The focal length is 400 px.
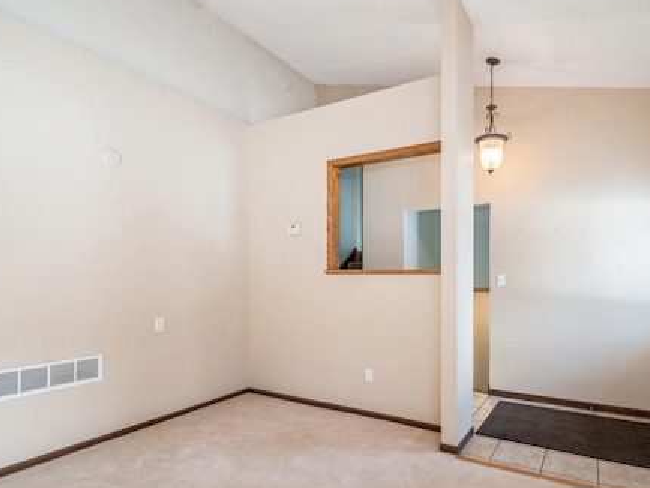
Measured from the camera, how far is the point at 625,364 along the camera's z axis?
320cm

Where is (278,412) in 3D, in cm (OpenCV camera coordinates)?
(-40, 154, 360)

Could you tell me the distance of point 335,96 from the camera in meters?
5.41

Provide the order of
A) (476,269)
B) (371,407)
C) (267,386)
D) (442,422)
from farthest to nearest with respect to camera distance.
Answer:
(476,269) > (267,386) > (371,407) > (442,422)

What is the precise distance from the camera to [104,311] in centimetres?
322

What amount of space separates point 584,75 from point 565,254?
1615mm

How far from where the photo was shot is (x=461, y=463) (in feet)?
8.06

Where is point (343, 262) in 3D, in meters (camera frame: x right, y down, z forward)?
(0.31, 0.28, 5.92)

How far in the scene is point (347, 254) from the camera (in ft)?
20.1

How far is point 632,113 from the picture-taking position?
331 cm

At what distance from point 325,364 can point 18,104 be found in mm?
2885

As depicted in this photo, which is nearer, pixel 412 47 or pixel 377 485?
pixel 377 485

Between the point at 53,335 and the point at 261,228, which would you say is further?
the point at 261,228

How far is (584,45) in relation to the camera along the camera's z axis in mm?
2907

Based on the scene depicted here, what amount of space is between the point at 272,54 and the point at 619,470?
5041 mm

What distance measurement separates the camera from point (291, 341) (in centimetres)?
398

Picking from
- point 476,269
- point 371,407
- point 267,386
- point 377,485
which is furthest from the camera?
point 476,269

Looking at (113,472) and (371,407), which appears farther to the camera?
(371,407)

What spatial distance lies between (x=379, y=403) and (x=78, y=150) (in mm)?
2977

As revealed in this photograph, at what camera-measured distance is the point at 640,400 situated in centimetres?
311

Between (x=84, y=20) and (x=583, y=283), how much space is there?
15.2 ft

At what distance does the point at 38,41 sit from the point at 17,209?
1116 mm

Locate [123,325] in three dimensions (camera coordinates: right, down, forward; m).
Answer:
(-1.52, 0.65, 3.33)
